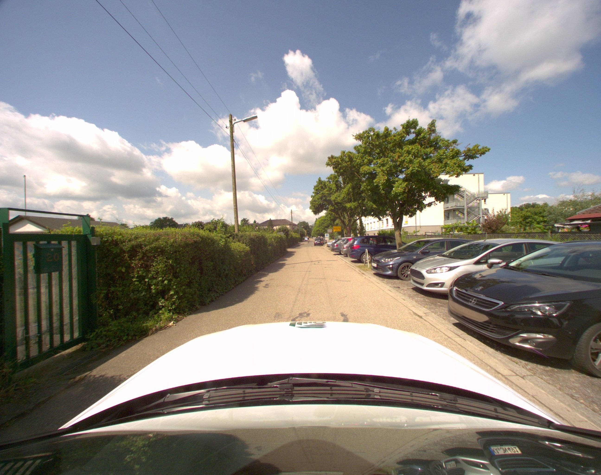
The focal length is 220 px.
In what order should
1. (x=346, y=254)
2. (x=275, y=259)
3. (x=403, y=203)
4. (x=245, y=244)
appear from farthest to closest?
(x=346, y=254) → (x=275, y=259) → (x=403, y=203) → (x=245, y=244)

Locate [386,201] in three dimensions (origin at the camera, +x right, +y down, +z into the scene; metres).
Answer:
(3.90, -1.62, 10.69)

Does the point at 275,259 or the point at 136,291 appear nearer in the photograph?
the point at 136,291

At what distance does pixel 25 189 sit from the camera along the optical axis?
15.5 m

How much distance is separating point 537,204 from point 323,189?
78.7ft

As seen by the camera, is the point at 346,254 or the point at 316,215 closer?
the point at 346,254

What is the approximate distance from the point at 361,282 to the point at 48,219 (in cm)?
1771

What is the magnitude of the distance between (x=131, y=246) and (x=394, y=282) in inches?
286

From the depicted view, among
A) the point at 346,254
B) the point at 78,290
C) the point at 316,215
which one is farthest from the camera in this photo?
the point at 316,215

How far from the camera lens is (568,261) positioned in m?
4.03

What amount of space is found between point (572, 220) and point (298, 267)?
457 inches

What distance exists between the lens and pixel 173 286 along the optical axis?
4469mm

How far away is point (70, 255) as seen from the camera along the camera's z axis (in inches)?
136

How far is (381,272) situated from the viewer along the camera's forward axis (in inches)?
324

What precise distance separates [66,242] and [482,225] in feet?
75.4

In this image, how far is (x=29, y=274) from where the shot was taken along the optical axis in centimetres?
292

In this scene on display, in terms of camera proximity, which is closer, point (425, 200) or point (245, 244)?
point (245, 244)

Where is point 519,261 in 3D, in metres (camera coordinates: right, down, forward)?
(3.79, 0.43, 3.96)

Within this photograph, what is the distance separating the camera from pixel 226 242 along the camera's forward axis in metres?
7.17

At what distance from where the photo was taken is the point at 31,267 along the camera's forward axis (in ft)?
9.75

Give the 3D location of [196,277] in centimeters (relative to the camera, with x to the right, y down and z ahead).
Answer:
(-243, 91, 503)

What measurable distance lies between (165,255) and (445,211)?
4479 centimetres

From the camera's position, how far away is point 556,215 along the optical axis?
1335 cm
